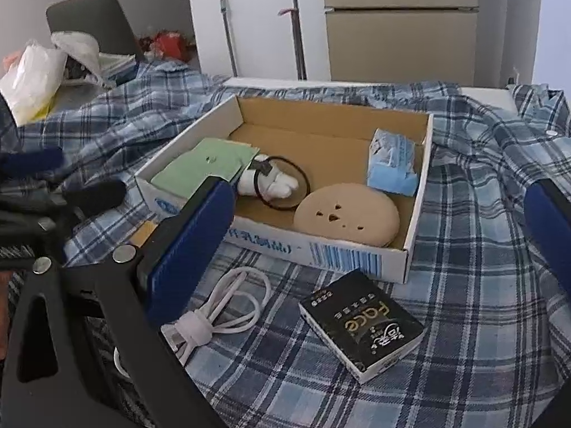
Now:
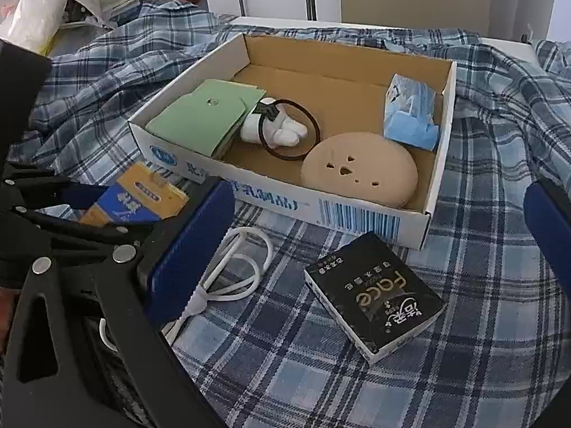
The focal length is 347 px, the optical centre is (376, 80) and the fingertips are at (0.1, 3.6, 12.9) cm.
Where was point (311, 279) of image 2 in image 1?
[306, 311]
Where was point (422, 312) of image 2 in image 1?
[404, 335]
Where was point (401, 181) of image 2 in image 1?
[384, 224]
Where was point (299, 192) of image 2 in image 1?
[292, 237]
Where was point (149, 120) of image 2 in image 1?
[154, 175]
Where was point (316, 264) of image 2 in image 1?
[309, 298]
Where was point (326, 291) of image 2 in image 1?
[318, 320]
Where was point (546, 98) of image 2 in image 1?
[518, 140]
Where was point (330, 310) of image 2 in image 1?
[323, 338]
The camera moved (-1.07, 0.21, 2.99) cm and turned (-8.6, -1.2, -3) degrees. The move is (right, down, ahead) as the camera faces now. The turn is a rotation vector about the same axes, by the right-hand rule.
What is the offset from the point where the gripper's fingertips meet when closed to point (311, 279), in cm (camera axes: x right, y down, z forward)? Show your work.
In image 1: (306, 311)
Lens distortion: too large to triangulate
Depth by eye: about 16.2 cm
Right of the camera: about -3.5 cm
Down from the camera: about 10.7 cm
Offset = (right, down, depth) - fingertips = (-3.5, 10.7, 16.2) - (0.1, 3.6, 12.9) = (-3.6, 7.1, 3.3) cm
Between the fingers? no
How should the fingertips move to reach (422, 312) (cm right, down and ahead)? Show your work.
In image 1: (404, 335)
Lens distortion: too large to triangulate
Depth by eye: about 14.5 cm
Right of the camera: about 2.3 cm
Down from the camera: about 11.7 cm
Offset = (right, down, depth) - fingertips = (2.3, 11.7, 14.5) - (0.1, 3.6, 12.9) = (2.2, 8.1, 1.6) cm
Between the fingers? no
